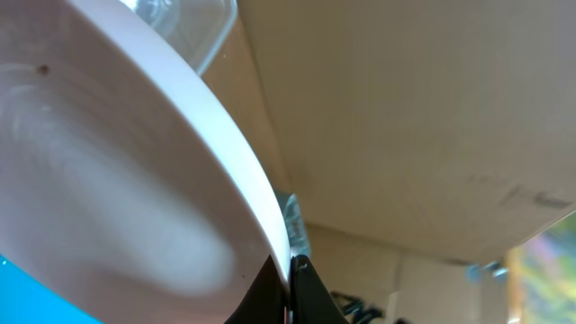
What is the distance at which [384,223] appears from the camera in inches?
43.60

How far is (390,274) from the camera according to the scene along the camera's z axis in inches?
47.92

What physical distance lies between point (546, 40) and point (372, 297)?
3.470 feet

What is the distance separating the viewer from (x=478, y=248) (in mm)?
1007

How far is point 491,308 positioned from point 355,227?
566mm

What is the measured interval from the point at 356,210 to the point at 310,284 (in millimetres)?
1064

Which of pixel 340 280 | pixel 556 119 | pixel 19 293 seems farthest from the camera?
pixel 340 280

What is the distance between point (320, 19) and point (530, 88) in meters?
0.38

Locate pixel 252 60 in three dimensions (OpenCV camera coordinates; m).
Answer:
(-0.080, -0.224, 0.639)

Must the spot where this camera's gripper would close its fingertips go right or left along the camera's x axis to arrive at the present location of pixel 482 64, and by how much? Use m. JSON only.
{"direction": "right", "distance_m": 0.328}

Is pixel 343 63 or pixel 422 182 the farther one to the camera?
pixel 422 182

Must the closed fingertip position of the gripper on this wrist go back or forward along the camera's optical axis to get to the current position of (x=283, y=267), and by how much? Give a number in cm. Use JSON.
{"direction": "back", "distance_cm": 2.1}

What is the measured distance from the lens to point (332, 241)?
52.98 inches

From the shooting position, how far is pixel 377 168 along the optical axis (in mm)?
836

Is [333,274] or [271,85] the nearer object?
[271,85]

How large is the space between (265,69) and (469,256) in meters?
1.01

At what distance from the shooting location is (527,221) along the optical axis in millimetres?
789

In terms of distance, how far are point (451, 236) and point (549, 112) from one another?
605mm

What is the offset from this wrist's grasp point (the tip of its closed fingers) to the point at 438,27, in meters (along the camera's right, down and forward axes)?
(0.242, -0.252, 0.372)

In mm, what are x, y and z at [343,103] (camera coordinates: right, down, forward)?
(125, -138, 673)

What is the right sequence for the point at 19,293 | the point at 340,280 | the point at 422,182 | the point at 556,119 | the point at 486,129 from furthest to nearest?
the point at 340,280 > the point at 422,182 > the point at 486,129 > the point at 556,119 > the point at 19,293

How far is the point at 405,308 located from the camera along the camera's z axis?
1147 millimetres

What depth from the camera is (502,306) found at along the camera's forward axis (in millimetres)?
1067

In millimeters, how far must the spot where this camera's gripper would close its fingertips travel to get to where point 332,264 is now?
1290

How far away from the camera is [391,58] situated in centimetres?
54.1

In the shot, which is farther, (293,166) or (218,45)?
(293,166)

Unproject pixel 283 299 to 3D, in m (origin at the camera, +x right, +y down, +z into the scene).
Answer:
(-0.001, 0.033, 0.070)
